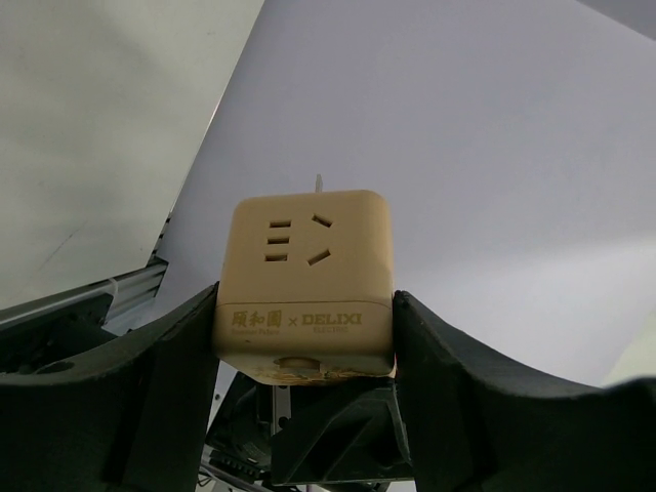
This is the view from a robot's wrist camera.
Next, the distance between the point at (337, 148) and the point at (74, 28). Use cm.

45.6

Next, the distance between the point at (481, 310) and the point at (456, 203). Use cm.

19.6

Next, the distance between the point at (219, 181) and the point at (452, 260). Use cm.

43.1

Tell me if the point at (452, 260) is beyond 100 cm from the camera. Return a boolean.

False

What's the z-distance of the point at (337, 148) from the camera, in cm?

69.1

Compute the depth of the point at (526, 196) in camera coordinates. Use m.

0.693

